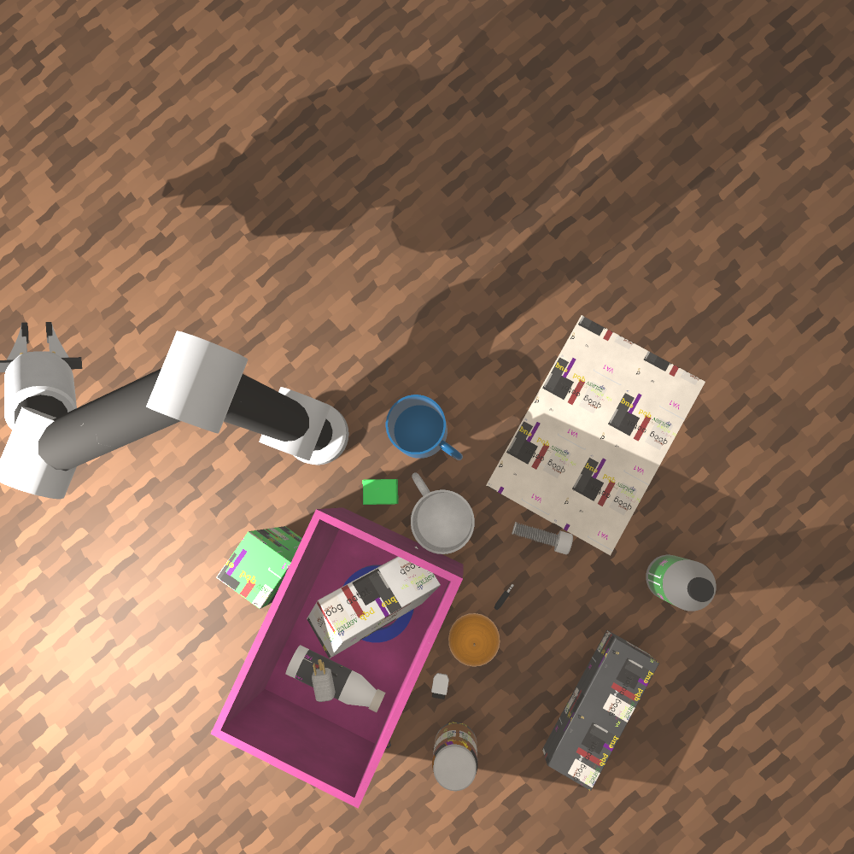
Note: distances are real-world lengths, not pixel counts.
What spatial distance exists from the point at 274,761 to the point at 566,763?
398 millimetres

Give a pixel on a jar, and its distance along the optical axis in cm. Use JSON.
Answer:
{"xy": [455, 757], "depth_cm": 106.4}

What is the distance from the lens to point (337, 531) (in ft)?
3.96

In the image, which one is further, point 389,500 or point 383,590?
point 389,500

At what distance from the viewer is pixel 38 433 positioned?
81.7 centimetres

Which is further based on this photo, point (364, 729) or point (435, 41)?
point (435, 41)

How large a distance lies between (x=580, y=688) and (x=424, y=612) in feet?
0.81

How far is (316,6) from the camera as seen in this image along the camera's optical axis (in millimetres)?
1294

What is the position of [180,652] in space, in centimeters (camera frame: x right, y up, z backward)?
(-37.0, -33.8, -121.2)

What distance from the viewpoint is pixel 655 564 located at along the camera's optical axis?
45.76 inches

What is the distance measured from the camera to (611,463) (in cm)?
120.6

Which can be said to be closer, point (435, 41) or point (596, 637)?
point (596, 637)

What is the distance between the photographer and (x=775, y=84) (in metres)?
1.25

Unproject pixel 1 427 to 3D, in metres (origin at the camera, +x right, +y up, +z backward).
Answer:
(-0.663, -0.001, -1.257)

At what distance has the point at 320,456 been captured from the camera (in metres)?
1.19

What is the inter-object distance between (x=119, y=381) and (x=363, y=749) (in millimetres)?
664

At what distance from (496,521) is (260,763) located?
500 mm

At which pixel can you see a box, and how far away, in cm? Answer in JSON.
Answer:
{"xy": [370, 604], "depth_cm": 105.1}

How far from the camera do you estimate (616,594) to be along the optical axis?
118.9 centimetres
